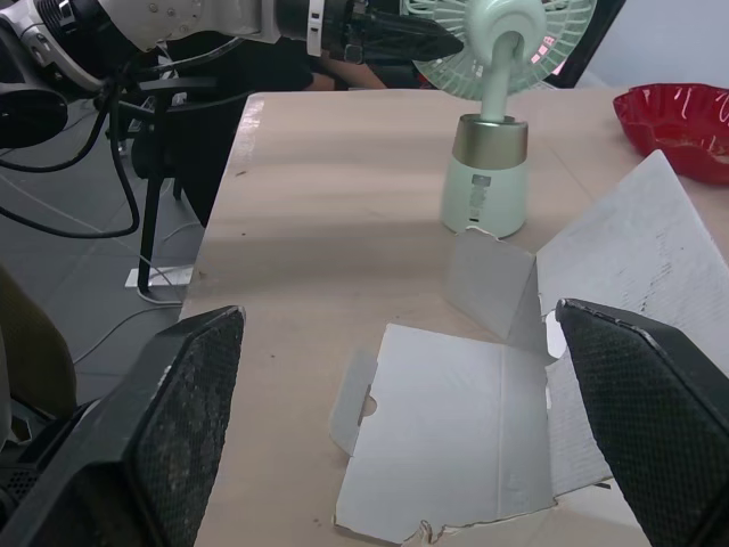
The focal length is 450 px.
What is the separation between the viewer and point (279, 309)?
335mm

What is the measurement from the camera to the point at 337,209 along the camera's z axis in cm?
43.6

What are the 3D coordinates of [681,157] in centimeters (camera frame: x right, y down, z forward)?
(33.2, -12.3, 46.8)

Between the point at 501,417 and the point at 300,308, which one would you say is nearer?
the point at 501,417

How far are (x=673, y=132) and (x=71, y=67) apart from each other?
66.0 centimetres

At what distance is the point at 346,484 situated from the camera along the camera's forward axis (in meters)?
0.24

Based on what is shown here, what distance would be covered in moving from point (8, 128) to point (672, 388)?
0.38 meters

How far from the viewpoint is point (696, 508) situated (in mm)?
61

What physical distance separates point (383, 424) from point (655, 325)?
21.0 cm

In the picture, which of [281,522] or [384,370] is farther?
[384,370]

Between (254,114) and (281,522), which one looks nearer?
(281,522)

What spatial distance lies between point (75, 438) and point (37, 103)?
32.5 cm

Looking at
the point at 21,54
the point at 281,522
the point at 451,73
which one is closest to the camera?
the point at 281,522

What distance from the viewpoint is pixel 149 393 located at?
0.06 m

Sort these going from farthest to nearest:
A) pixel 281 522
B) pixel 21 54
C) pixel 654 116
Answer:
pixel 654 116
pixel 21 54
pixel 281 522

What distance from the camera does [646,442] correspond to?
70 mm

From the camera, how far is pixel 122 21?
28.4 cm

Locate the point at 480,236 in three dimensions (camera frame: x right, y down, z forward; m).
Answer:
(0.072, -0.024, 0.284)

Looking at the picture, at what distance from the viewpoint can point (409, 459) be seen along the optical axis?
249 millimetres

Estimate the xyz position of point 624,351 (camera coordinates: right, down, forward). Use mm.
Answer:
(44, 13, 76)

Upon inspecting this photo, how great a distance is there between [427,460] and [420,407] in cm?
3.4

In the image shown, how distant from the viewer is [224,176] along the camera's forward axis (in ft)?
1.58

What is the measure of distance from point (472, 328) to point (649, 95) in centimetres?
47.2
